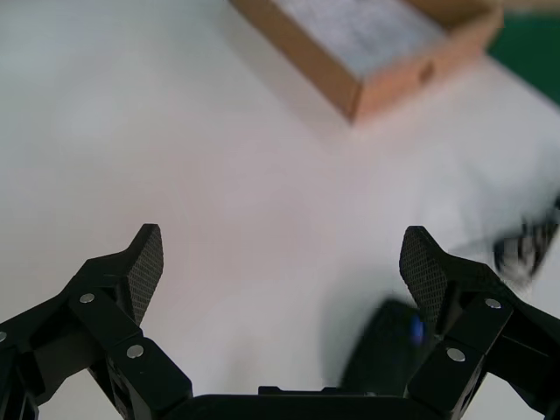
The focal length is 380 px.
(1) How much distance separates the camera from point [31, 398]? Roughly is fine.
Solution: 0.08 m
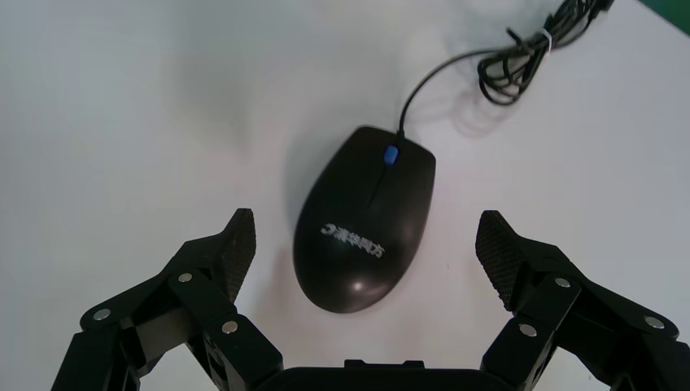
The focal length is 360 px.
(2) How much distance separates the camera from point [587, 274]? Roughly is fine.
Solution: 0.20 m
